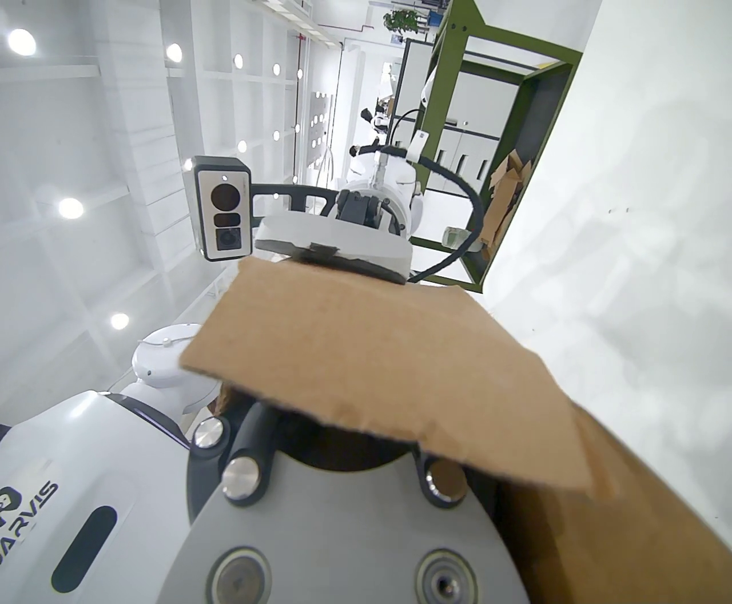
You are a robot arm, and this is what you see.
> From the camera's point of view, which is nearer: the spot at pixel (76, 295) or the spot at pixel (271, 84)?
the spot at pixel (76, 295)
> Who is nearer to the camera, the spot at pixel (632, 229) or the spot at pixel (163, 375)?
the spot at pixel (632, 229)
> Which is the closer of the two, the spot at pixel (475, 9) or the spot at pixel (308, 94)?
the spot at pixel (475, 9)
> Quick one: depth of the spot at pixel (320, 62)?
562 cm
> How far is the spot at pixel (320, 62) from the spot at pixel (475, 9)?
673 cm
